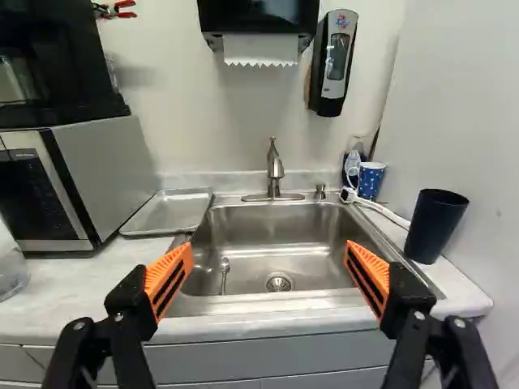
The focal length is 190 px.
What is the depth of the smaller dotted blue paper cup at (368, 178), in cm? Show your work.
Physical span: about 7.8 cm
Opposite edges: (359, 176), (380, 182)
Span in pixels = sqrt((380 - 359)^2 + (182 - 176)^2) = 22 px
Distance = focal length * physical span / span in pixels = 190 * 7.8 / 22 = 67.4 cm
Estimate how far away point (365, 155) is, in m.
0.799
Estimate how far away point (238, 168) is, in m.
0.857
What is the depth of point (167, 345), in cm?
35.6
